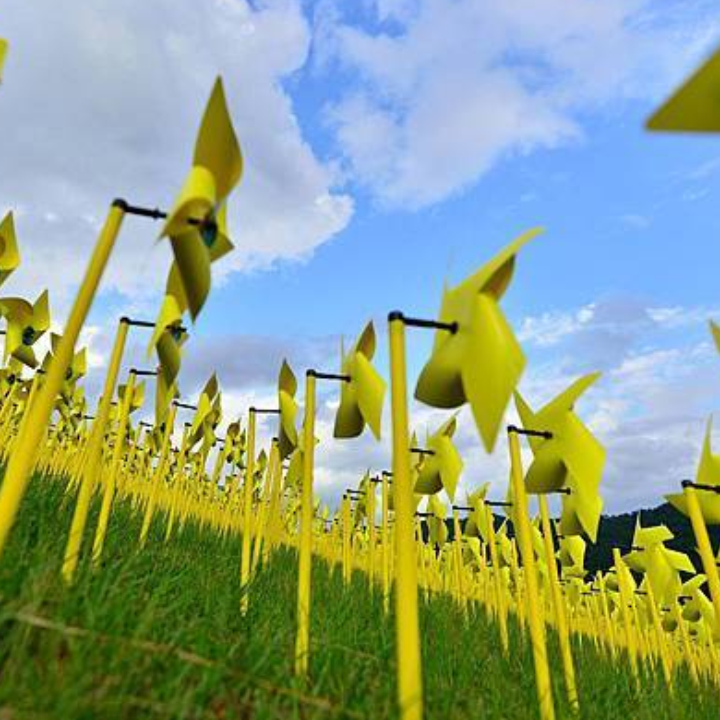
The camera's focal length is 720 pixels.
the yellow pinwheel seen at [204, 205] len (cm): 30
